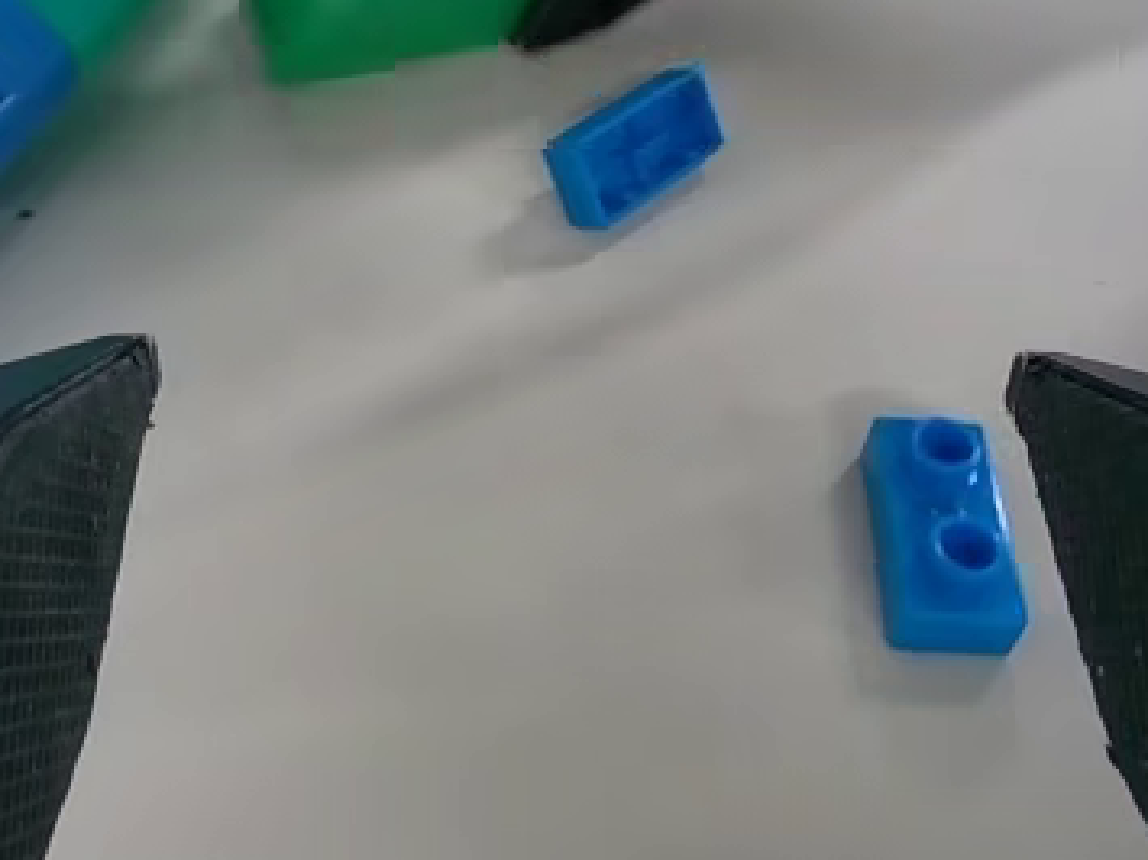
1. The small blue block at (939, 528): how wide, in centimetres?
1.7 cm.
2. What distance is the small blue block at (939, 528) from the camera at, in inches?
6.5 in.
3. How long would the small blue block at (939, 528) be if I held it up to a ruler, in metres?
0.032 m.
